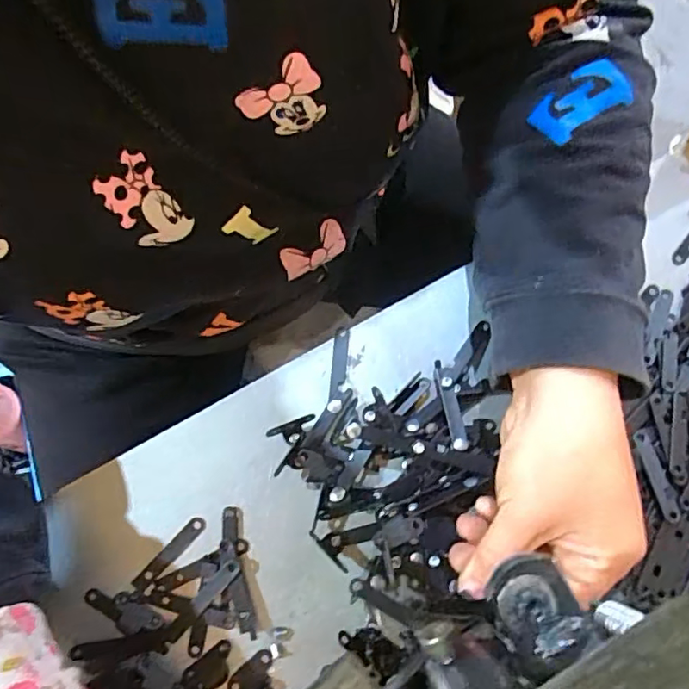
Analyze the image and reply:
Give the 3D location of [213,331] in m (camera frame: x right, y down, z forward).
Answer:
(-0.105, -0.010, 0.458)

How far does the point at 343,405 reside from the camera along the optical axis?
335 millimetres

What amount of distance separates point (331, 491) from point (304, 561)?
0.04 metres

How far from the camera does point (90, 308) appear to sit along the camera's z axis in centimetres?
31.7

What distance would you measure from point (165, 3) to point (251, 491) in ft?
0.78

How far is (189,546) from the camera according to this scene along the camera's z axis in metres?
0.32

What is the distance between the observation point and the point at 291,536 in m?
0.32

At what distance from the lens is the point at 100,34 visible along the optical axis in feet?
0.72

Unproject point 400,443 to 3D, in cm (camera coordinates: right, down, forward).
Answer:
(3.1, 5.7, 32.6)

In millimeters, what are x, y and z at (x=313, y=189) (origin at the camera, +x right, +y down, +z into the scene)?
(-18, -92, 347)

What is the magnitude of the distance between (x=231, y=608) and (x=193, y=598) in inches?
0.84

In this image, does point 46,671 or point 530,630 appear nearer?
point 530,630

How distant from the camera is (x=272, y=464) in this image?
32.9 cm

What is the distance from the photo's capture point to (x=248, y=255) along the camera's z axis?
14.30 inches

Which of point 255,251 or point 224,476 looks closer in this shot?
point 224,476

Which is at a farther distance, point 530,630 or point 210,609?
point 210,609

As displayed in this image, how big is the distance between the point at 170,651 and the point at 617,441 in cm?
25.4

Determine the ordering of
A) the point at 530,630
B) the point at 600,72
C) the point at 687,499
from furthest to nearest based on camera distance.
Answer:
the point at 687,499, the point at 600,72, the point at 530,630

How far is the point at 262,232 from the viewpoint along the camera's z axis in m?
0.34

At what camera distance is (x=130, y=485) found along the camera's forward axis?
1.057 ft

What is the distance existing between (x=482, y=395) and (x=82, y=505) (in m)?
0.24

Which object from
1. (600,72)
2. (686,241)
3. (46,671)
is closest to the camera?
(46,671)

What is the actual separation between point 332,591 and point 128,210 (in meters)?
0.23
